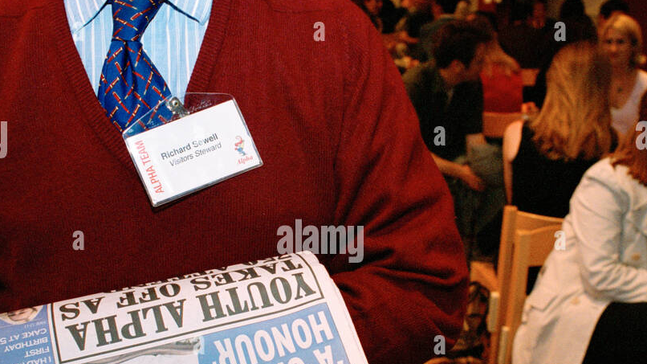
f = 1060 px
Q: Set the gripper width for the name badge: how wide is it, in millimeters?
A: 100mm
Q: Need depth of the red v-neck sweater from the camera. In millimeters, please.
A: 899mm
